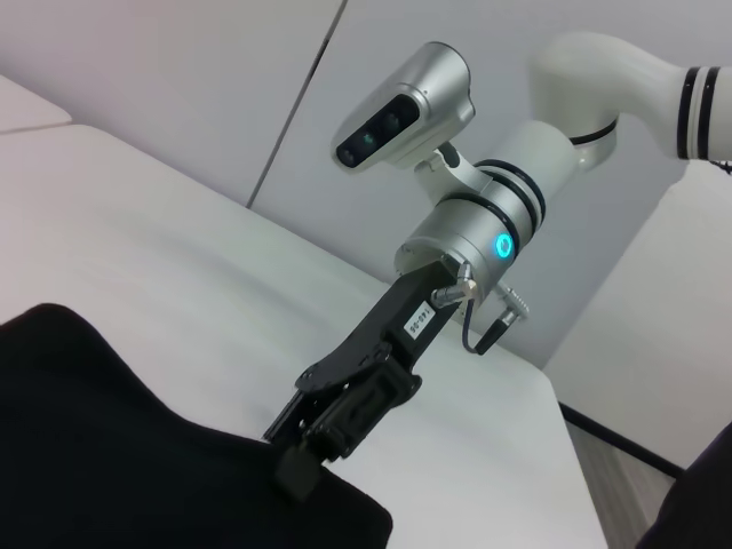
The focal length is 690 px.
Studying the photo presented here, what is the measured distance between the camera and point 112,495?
310 mm

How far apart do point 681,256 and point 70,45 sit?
214.2 centimetres

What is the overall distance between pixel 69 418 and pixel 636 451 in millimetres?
2729

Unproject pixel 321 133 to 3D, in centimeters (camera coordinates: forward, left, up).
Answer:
(74.9, 3.9, 15.6)

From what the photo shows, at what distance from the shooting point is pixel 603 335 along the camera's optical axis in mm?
2494

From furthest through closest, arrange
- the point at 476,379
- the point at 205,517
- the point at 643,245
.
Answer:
the point at 643,245 > the point at 476,379 > the point at 205,517

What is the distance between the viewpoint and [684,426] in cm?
258.0

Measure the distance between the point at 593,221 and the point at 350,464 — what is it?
0.442 meters

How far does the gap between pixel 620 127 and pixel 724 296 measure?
196.3cm

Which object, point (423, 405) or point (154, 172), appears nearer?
point (423, 405)

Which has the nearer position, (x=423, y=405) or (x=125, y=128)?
(x=423, y=405)

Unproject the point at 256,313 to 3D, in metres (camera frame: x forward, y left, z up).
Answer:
(0.555, 0.081, -0.028)

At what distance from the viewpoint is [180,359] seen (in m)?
0.444

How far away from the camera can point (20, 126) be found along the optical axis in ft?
2.142

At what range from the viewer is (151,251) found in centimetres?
56.0

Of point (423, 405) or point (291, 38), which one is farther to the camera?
point (291, 38)

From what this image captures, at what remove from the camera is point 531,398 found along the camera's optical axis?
2.269 ft

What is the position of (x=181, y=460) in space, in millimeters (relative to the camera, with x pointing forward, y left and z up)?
(346, 87, -90)

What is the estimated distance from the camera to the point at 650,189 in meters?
0.733

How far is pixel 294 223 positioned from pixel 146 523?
50.6 cm

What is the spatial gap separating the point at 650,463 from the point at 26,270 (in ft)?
9.010

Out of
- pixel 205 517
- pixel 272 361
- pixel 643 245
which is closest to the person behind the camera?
pixel 205 517

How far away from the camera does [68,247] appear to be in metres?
0.499
